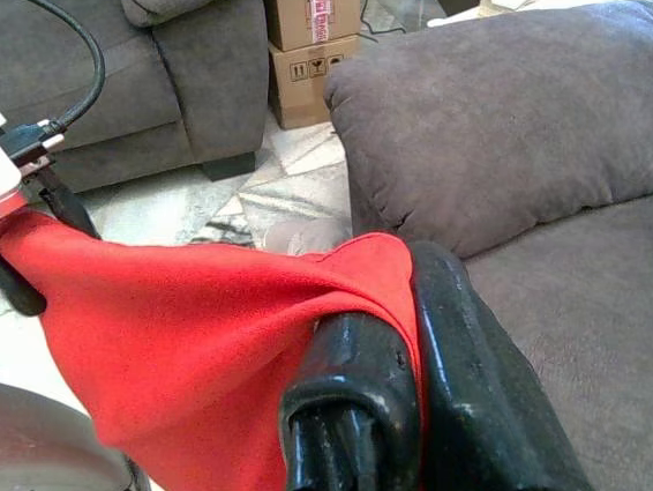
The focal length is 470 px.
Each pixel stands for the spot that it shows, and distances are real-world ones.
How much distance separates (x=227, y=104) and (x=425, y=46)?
0.65m

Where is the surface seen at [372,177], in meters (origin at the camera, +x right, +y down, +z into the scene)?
(0.046, -0.071, 0.476)

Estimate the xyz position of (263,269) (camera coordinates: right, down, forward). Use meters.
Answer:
(-0.011, 0.004, 0.083)

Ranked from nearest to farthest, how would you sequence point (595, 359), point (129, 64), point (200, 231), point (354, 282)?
point (354, 282)
point (595, 359)
point (129, 64)
point (200, 231)

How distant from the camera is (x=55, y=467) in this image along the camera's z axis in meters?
0.35

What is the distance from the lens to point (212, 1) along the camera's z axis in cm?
88.1

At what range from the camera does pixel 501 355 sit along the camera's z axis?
0.202 feet

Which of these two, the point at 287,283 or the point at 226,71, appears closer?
the point at 287,283

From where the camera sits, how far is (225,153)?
1.16 m

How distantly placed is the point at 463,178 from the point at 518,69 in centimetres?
14.4

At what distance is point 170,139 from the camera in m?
1.08

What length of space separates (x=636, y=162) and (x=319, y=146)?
0.91 meters

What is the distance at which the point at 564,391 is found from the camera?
396mm

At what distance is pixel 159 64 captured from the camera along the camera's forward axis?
94.1 centimetres

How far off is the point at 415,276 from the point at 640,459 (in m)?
0.40

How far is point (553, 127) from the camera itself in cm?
46.2

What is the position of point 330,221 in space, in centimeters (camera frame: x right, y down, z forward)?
(0.7, -4.6, 86.2)

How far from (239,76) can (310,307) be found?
1.04 meters

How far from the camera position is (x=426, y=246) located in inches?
3.37

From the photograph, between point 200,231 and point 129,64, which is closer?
point 129,64

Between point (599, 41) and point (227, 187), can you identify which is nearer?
point (599, 41)

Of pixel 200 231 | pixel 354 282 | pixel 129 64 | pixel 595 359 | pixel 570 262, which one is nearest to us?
pixel 354 282
